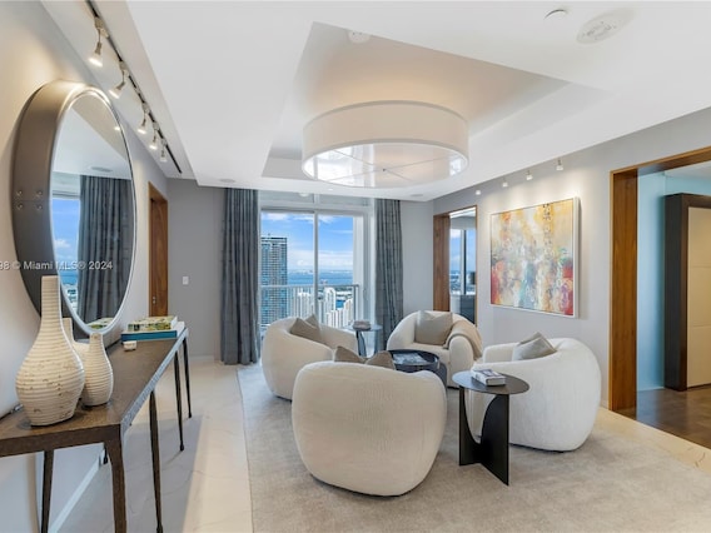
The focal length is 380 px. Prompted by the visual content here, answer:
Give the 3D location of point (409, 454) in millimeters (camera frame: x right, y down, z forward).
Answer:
(310, 1073, 2184)

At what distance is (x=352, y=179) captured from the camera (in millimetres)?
3529

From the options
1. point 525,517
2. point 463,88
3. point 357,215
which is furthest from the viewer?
point 357,215

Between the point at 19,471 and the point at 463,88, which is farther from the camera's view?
the point at 463,88

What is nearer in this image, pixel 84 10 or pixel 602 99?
pixel 84 10

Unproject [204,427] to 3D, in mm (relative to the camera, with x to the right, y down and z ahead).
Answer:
(-1294, 1380, 3279)

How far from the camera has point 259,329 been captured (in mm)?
5706

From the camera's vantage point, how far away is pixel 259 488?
2.37m

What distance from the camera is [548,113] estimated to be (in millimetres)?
2990

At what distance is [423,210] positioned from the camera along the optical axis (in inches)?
265

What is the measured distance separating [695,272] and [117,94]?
5777 millimetres

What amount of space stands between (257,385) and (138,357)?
7.46 feet

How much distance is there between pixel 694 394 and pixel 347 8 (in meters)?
5.22

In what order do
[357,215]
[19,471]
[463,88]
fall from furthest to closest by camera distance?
[357,215] → [463,88] → [19,471]

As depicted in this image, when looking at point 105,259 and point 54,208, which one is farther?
point 105,259

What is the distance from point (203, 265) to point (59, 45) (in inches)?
150

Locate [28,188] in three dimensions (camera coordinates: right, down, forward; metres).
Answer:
(-1.32, -0.32, 1.54)

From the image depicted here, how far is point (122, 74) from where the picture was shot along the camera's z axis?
2.41 metres

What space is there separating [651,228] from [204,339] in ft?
19.1

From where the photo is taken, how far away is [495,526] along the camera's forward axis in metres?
2.01

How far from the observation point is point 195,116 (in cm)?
267

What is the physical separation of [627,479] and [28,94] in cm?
385

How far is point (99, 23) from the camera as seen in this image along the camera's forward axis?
72.1 inches
